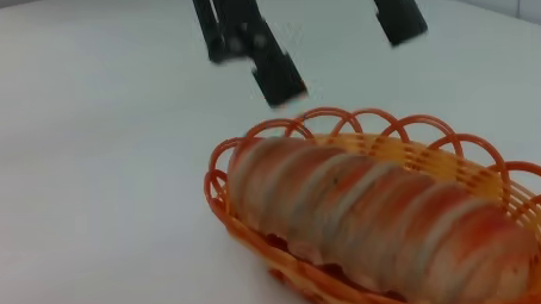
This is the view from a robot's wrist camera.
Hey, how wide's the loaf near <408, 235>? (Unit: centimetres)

Probably around 5.2 centimetres.

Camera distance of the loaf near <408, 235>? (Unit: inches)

10.7 inches, roughly.

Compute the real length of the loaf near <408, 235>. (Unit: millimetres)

It's about 131 millimetres long.

